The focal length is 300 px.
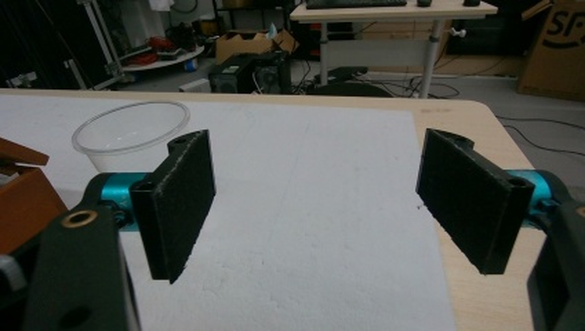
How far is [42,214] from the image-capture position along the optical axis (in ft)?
0.780

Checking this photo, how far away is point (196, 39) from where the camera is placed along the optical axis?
300.8 centimetres

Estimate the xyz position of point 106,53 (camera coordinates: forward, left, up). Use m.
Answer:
(2.189, 1.364, 0.833)

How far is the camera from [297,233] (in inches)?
9.10

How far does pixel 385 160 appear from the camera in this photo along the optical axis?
30.3cm

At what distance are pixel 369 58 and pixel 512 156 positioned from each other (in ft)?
5.371

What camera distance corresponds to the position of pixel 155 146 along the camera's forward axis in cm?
17.1

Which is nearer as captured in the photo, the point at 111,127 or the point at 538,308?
the point at 538,308

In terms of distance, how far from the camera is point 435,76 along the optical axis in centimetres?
232.8

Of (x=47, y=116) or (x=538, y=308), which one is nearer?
(x=538, y=308)

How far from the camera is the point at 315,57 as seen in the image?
2834mm

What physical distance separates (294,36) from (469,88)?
160.9 centimetres

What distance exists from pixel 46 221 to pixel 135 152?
0.146m

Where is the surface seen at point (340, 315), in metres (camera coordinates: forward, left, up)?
(0.176, -0.028, -0.088)

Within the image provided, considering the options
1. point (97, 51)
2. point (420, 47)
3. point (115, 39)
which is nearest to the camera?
point (420, 47)

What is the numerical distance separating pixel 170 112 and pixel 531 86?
242.5 centimetres

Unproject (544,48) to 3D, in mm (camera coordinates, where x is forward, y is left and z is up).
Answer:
(1801, -1529, 710)

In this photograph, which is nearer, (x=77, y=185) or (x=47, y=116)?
(x=77, y=185)

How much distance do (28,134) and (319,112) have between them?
15.41 inches

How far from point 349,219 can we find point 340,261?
0.041m

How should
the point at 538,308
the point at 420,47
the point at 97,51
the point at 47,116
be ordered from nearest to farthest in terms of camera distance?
the point at 538,308 → the point at 47,116 → the point at 420,47 → the point at 97,51

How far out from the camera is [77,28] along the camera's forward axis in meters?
1.928

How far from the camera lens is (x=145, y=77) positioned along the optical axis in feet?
8.817
